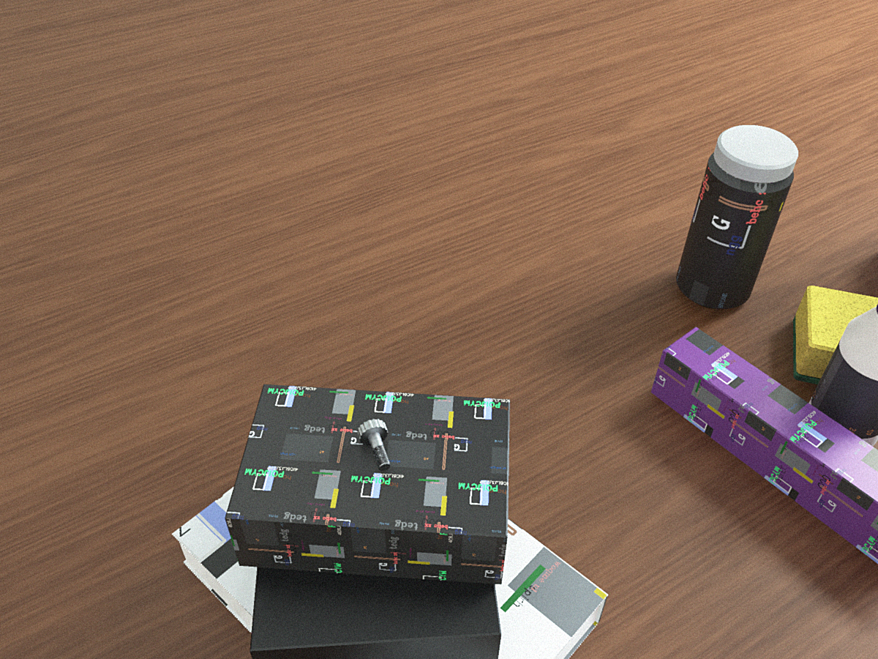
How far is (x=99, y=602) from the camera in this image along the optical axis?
50.0 centimetres

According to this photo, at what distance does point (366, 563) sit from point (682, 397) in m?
0.28

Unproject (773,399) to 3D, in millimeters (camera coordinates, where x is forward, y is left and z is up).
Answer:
(556, -220, -46)

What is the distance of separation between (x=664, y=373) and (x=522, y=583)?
7.89 inches

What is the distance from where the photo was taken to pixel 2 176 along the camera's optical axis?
0.80 m

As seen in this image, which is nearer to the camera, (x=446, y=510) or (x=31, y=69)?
(x=446, y=510)

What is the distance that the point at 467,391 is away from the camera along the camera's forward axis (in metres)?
0.62

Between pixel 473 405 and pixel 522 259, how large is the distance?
0.31 m

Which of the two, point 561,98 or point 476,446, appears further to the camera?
point 561,98

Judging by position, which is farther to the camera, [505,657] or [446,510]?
[505,657]

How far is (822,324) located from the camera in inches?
24.34

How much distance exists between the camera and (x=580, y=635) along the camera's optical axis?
48.2 centimetres

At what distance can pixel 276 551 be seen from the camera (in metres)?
0.41

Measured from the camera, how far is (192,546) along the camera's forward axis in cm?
49.0

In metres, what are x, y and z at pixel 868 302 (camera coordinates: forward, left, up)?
(0.635, -0.322, 0.021)

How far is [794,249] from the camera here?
73.8 centimetres

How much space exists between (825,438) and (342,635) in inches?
12.95

